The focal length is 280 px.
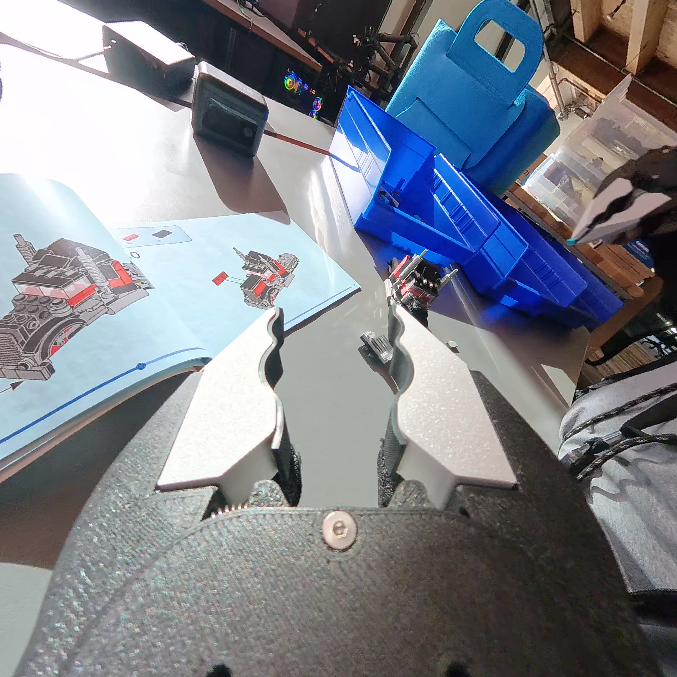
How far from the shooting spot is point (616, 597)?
0.150 ft

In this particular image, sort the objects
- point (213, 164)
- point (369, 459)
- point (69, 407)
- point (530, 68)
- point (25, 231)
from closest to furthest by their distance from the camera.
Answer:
1. point (69, 407)
2. point (25, 231)
3. point (369, 459)
4. point (213, 164)
5. point (530, 68)

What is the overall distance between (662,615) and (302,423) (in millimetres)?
263

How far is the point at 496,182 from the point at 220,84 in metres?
0.602

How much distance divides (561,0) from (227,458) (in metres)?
8.490

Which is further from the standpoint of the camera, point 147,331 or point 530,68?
point 530,68

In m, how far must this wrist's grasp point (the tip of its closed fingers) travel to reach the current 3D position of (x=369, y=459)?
0.104

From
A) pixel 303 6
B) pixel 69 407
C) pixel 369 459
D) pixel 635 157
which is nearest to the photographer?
pixel 69 407

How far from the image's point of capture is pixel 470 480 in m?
0.062

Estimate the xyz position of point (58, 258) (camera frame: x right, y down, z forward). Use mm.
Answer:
(-127, -36, 129)

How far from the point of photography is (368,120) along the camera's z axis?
0.395 m

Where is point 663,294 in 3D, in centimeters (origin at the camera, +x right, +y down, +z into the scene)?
(49.3, -6.7, 43.1)

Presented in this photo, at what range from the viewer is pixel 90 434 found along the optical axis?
12.3 cm

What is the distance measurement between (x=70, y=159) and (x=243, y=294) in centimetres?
16.0

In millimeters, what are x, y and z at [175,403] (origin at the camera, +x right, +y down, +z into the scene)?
(-46, 18, 81)

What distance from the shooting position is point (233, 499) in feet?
0.216

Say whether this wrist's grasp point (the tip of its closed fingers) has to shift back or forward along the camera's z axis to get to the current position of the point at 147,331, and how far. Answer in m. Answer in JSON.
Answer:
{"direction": "back", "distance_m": 0.023}

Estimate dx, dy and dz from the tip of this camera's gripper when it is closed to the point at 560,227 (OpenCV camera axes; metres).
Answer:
(1.091, -0.527, 1.244)

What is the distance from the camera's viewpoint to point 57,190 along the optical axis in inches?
5.86

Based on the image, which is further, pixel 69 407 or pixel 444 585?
pixel 69 407

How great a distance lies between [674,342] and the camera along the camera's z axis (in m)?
3.755

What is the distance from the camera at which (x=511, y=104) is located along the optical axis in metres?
0.545

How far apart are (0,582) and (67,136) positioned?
0.951 feet

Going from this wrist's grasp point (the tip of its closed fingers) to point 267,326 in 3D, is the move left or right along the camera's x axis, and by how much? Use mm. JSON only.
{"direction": "left", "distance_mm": 29}

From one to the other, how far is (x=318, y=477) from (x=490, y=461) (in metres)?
0.120

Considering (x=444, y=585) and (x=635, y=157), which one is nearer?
(x=444, y=585)

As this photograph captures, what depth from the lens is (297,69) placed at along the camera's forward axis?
2746 millimetres
